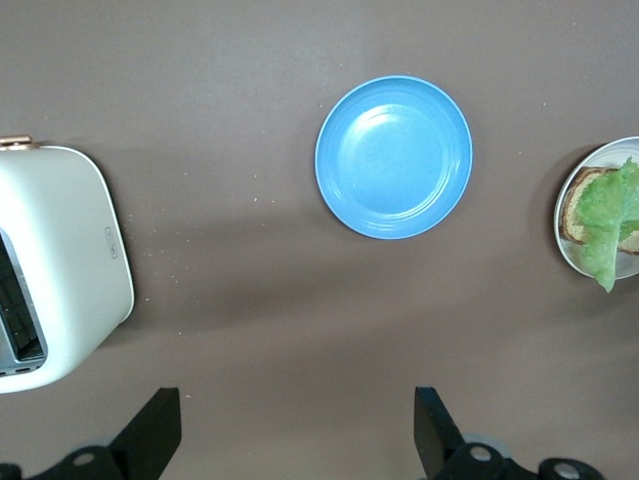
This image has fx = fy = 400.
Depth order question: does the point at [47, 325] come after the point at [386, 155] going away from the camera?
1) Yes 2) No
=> 2)
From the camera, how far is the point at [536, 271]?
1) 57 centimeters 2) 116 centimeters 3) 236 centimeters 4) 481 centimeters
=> 1)
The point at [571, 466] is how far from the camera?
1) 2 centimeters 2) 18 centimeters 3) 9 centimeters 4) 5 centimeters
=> 3)
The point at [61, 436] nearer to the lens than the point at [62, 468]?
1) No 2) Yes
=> 1)
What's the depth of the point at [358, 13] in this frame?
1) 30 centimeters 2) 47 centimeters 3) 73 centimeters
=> 2)
